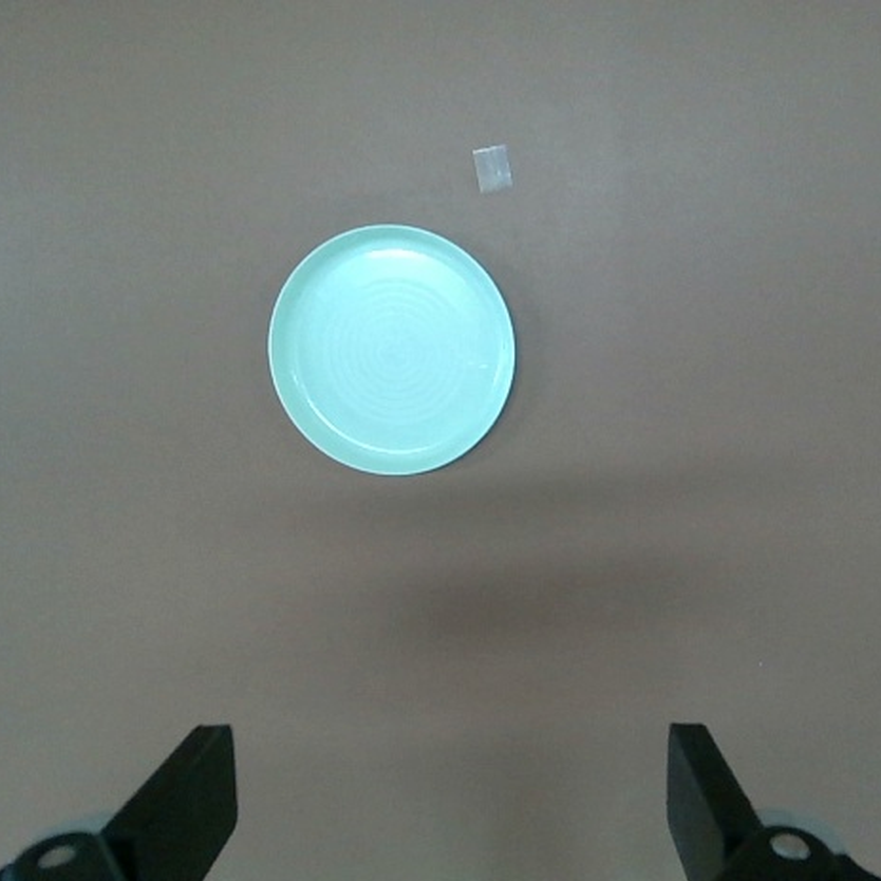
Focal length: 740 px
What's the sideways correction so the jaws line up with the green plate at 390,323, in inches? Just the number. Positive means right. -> -2.9
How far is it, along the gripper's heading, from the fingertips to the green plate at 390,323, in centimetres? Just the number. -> 40.6
